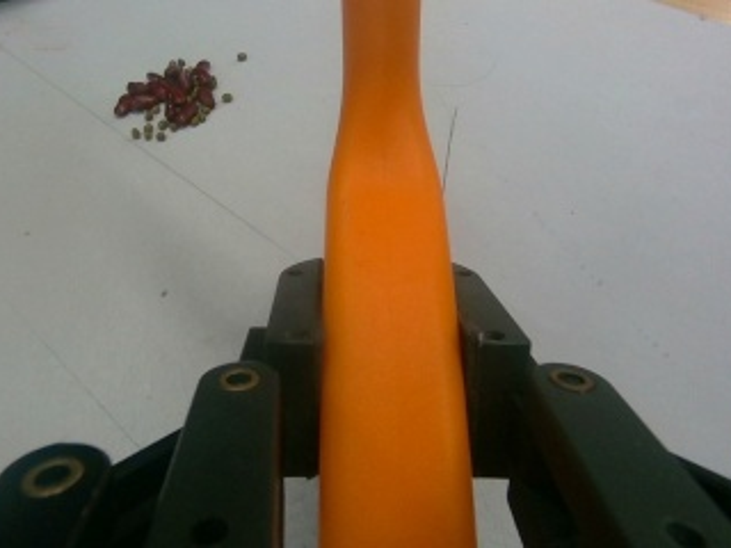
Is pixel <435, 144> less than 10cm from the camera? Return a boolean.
false

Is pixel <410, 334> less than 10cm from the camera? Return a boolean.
true

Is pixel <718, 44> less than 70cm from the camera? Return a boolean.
true

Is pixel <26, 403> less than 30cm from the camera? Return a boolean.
true

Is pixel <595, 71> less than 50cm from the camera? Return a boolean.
true

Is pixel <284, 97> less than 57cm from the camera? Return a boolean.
true

